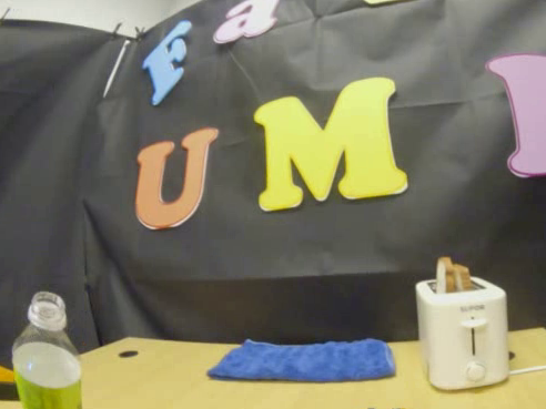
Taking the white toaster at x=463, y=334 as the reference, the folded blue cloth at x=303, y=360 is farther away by 20.8 centimeters.
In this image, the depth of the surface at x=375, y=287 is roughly 68.5 centimeters.
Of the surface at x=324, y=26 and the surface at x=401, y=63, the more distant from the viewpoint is the surface at x=324, y=26.
